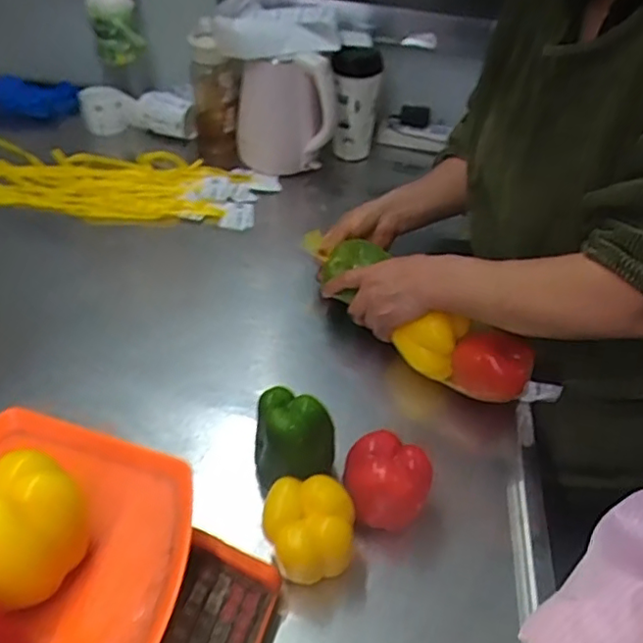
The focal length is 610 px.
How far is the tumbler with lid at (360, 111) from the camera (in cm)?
101.8
